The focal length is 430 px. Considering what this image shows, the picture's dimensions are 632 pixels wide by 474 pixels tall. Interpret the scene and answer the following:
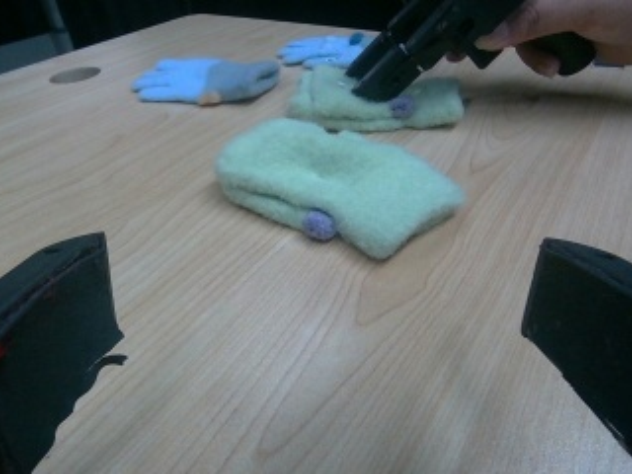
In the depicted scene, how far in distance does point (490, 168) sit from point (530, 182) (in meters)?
0.022

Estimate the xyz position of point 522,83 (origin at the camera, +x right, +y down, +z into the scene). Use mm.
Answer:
(161, -121, 351)

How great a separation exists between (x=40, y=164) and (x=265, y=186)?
0.169 metres

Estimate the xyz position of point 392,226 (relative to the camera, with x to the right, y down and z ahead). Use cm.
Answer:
(3.1, -0.5, 18.3)

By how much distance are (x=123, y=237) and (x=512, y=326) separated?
175 mm

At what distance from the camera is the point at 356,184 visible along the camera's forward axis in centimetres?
20.3

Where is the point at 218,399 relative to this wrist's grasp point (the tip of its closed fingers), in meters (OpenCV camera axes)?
(-0.032, 0.046, 0.025)

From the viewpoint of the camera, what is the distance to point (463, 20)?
0.792 feet

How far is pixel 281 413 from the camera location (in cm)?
13.6

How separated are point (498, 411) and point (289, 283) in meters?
0.088

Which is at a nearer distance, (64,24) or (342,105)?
(342,105)

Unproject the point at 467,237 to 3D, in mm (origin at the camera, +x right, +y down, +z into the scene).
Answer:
(69, 0, 204)

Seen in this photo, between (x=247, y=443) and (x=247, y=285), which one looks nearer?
(x=247, y=443)

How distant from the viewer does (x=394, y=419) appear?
135mm

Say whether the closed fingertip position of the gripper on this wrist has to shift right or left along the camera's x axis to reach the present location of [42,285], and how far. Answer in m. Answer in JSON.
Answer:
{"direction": "left", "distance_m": 0.044}

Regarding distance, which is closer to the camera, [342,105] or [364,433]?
[364,433]

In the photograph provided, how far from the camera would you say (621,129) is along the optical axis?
0.944ft

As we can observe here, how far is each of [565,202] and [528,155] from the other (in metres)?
0.050

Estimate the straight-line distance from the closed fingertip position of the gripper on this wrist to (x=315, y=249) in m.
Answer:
0.084

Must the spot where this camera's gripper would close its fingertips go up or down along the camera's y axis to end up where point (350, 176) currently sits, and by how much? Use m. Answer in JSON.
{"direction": "up", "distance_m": 0.036}

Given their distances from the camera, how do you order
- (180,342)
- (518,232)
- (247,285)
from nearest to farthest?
(180,342) → (247,285) → (518,232)

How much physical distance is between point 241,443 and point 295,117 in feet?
0.708

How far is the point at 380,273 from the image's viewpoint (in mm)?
186

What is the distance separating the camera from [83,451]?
12.5cm

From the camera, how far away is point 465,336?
0.525ft

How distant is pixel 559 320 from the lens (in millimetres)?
85

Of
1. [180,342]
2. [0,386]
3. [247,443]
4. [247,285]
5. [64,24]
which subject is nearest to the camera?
[0,386]
